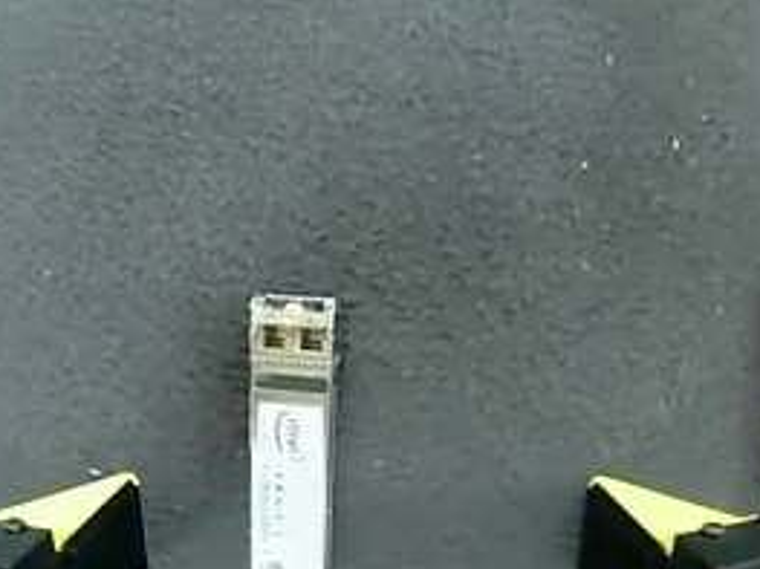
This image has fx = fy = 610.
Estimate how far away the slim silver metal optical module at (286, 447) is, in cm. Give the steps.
Physical size ≈ 1.4 cm
Opposite edges: (252, 447), (330, 447)
Apparent size = 330 - 252 = 78 px
Depth = focal length · physical size / apparent size = 610 · 1.4 / 78 = 10.9 cm
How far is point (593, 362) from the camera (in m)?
0.105
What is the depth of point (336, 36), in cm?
10.8
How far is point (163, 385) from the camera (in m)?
0.110
